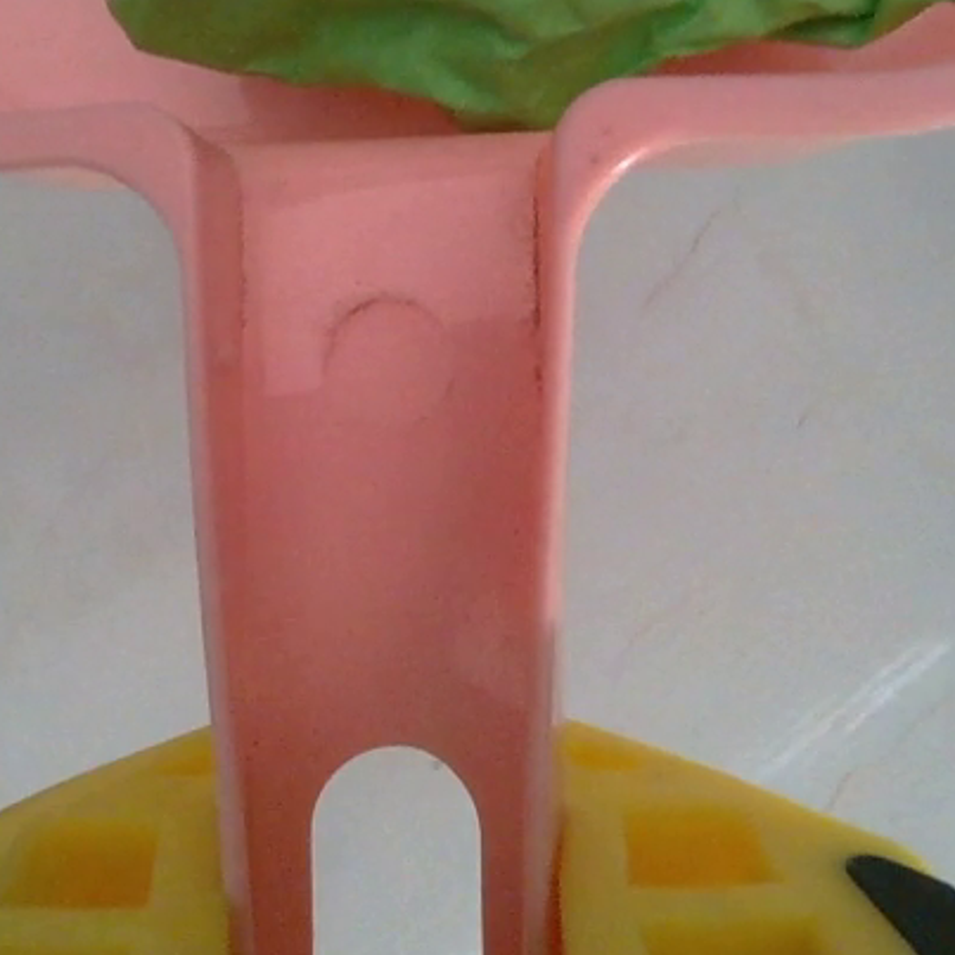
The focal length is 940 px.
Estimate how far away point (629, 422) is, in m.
0.25
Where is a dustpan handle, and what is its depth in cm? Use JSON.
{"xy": [377, 299], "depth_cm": 7.1}
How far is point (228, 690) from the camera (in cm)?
7.0
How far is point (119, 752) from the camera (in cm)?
23.6
